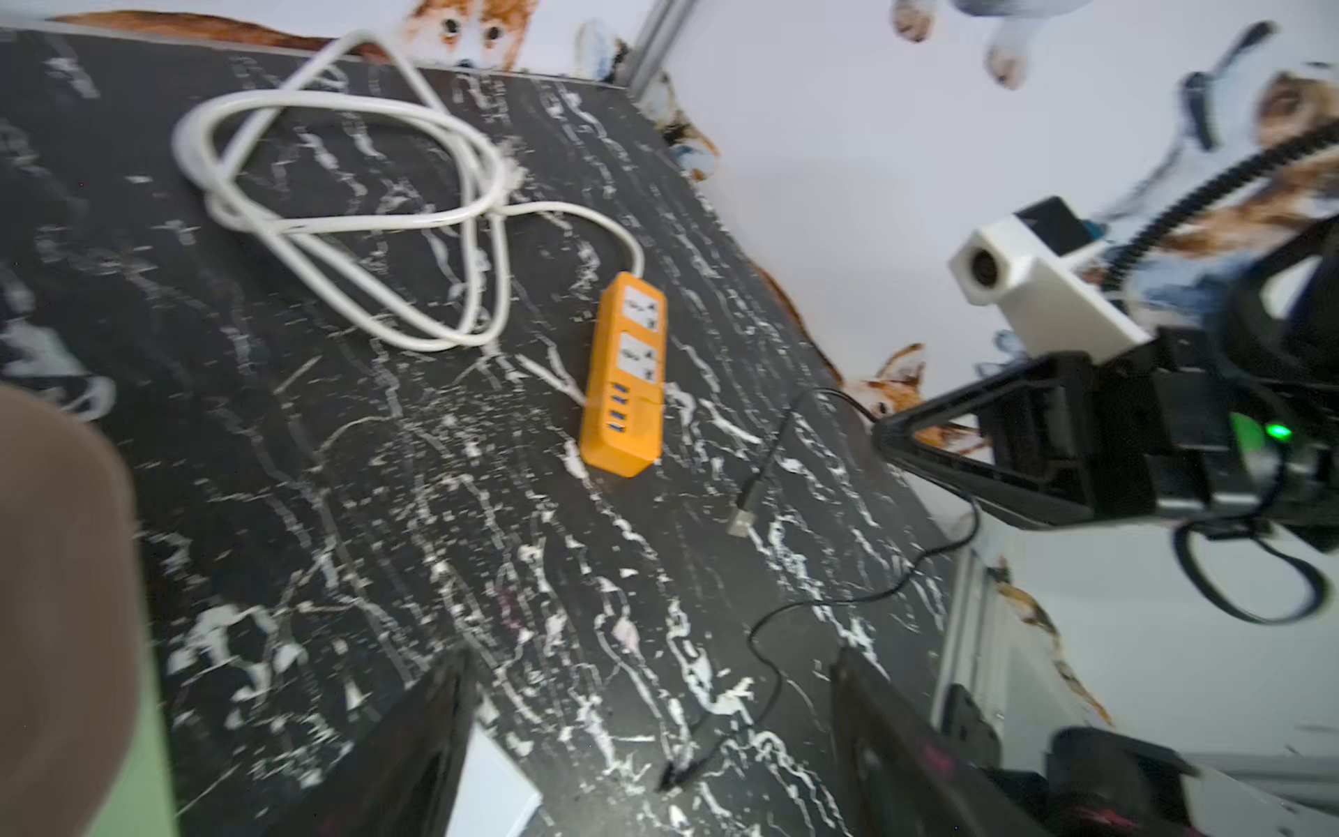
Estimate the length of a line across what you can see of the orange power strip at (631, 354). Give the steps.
Physical size ≈ 16.0 cm
Opposite edges: (617, 473), (641, 279)
Apparent size = √((641 − 617)² + (473 − 279)²) = 195 px
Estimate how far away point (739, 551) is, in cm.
38.0
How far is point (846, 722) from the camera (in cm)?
8.9
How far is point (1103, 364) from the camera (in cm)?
19.4
